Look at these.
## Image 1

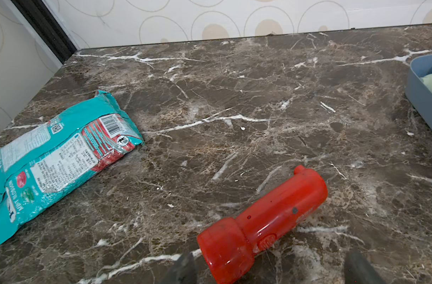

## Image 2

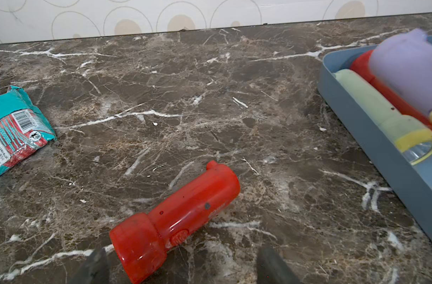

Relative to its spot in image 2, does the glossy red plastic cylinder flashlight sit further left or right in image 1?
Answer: right
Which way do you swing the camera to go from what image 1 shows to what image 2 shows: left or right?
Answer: right
